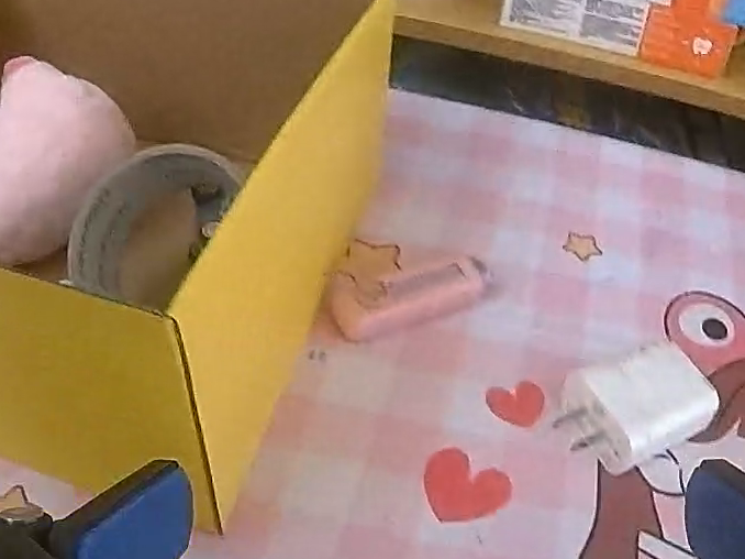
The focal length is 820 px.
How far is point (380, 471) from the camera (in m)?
0.315
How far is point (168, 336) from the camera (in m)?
0.207
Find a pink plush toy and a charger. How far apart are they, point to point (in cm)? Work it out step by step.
Pink plush toy: at (7, 199), depth ~ 32.7 cm
Charger: at (629, 407), depth ~ 31.6 cm
Difference across the image ~ 28.0 cm
Depth difference = 32.7 - 31.6 = 1.1 cm
Total distance = sqrt(difference across the image**2 + depth difference**2) = sqrt(28.0**2 + 1.1**2) = 28.0 cm
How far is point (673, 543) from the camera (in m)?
0.303
